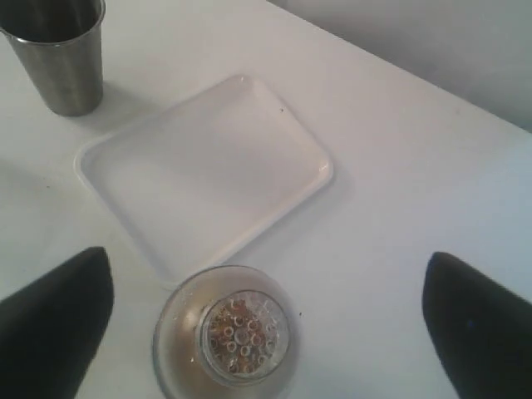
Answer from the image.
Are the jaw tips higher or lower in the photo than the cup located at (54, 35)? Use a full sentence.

The jaw tips are lower in the photo.

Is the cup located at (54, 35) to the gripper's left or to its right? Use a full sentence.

The cup located at (54, 35) is positioned to the gripper's left.

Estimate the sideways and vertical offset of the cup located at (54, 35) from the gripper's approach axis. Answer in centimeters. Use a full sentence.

The alignment correction needed for the cup located at (54, 35) in the end effector's frame is 20.6 centimeters to the left and 6.7 centimeters up.

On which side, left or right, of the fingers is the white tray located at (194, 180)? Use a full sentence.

To reach the white tray located at (194, 180), the hand has to go left.

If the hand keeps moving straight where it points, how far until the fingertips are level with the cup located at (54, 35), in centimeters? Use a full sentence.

In the pointing direction, the distance still to close between the jaws and the cup located at (54, 35) is 33.7 centimeters.

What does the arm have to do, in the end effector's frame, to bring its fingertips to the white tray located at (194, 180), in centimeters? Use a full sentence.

In the end effector's own frame, reaching the white tray located at (194, 180) takes a move of 7.4 centimeters to the left, 8.0 centimeters down and 31.6 centimeters forward.

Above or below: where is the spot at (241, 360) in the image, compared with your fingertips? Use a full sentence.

In the image, the spot at (241, 360) is below the fingertips.

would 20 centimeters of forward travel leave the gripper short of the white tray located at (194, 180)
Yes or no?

yes

